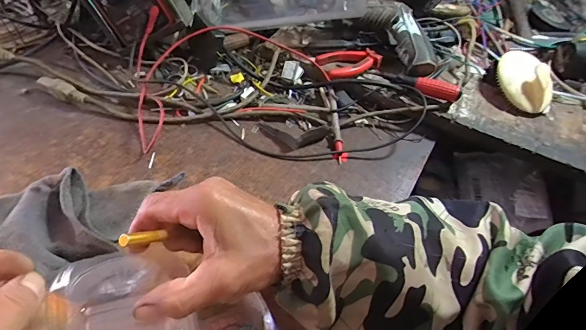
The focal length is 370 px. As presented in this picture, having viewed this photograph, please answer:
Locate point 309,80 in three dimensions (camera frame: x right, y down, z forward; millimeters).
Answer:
(25, -128, 556)

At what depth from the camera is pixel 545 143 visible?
0.48m

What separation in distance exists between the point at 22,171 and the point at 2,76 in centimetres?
18.2

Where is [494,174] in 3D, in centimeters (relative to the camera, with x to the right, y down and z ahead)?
(34.6, 1.6, 63.3)

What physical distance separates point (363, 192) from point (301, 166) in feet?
0.27

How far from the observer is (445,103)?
1.660 feet

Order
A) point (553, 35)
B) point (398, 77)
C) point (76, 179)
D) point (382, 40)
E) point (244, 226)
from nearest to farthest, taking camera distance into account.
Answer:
point (244, 226) < point (76, 179) < point (398, 77) < point (382, 40) < point (553, 35)

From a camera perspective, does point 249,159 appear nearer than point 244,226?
No

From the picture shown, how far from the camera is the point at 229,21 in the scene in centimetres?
57.7

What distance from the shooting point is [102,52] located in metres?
0.54

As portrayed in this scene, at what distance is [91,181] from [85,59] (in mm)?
207

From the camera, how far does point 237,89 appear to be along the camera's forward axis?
0.53 m

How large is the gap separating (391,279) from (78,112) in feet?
1.38

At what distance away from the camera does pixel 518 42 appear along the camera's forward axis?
0.61 meters

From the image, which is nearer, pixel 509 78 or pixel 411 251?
pixel 411 251

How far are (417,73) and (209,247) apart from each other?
39.9 cm

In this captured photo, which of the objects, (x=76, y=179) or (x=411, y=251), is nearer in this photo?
(x=411, y=251)

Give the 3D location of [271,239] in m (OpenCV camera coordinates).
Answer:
(-0.016, 0.054, 0.268)

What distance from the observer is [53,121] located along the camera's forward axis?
1.479 feet

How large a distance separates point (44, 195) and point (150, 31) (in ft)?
0.83

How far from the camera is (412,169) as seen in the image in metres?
0.47

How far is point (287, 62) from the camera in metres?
0.53

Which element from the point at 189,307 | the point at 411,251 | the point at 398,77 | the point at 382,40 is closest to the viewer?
the point at 189,307
